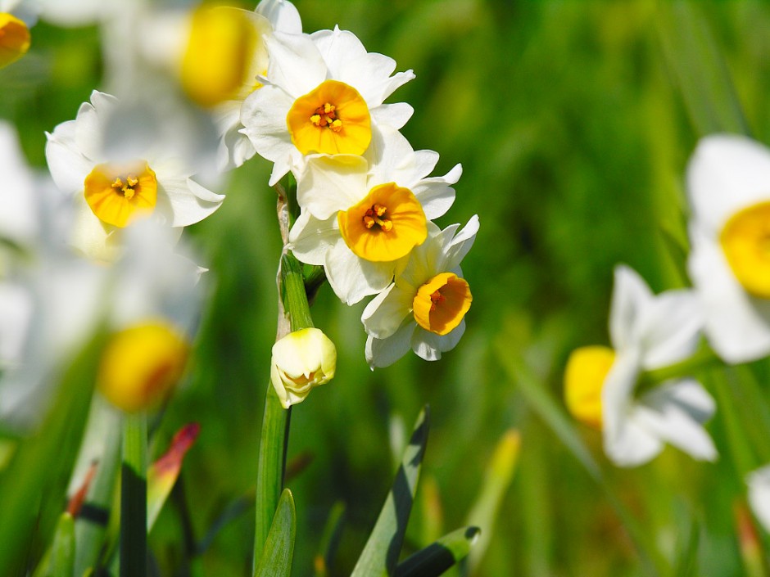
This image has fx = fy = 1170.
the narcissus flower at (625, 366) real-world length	37mm
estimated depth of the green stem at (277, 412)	212mm
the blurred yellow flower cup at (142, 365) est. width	13mm
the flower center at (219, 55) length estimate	14mm
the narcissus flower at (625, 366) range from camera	217mm
